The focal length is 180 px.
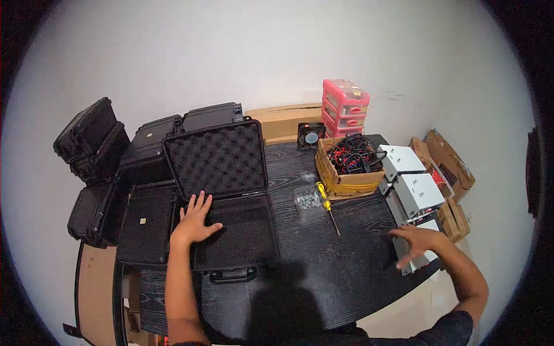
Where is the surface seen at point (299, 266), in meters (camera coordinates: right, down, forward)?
(0.087, 0.275, 0.460)

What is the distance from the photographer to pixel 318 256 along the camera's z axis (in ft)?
1.56

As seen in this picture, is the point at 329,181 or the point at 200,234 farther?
the point at 329,181

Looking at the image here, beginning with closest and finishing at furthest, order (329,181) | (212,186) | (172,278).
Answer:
1. (172,278)
2. (212,186)
3. (329,181)

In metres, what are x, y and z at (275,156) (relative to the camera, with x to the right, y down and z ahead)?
(0.023, -0.070, 0.784)

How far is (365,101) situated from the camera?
568 millimetres

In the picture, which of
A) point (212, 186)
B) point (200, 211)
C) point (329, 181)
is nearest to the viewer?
point (200, 211)

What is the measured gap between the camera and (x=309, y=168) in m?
0.72

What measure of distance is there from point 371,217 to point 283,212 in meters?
0.32

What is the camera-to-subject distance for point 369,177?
1.701 ft

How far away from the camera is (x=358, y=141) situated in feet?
2.01

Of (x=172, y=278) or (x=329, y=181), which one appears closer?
(x=172, y=278)

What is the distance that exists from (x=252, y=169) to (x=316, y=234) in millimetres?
287

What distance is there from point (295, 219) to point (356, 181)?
23.5 cm

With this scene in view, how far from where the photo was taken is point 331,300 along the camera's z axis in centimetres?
37.7

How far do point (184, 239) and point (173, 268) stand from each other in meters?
0.08

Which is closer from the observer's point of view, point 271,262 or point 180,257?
point 180,257

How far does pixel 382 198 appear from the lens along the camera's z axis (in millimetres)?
595

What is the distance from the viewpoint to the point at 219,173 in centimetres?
49.5

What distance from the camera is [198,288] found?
403 millimetres

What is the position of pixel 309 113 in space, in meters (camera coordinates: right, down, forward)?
(0.261, -0.388, 1.094)

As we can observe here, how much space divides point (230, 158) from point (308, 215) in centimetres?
31.7

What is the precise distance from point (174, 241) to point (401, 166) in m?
0.74
